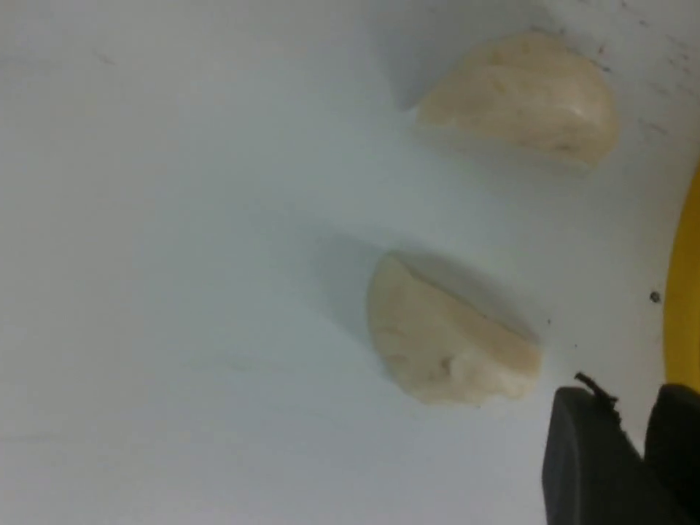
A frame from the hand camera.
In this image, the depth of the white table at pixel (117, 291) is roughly 166 millimeters.
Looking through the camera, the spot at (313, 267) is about 180 millimeters away.
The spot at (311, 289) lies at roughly 180 millimeters from the camera.
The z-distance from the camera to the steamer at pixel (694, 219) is 205 millimeters.
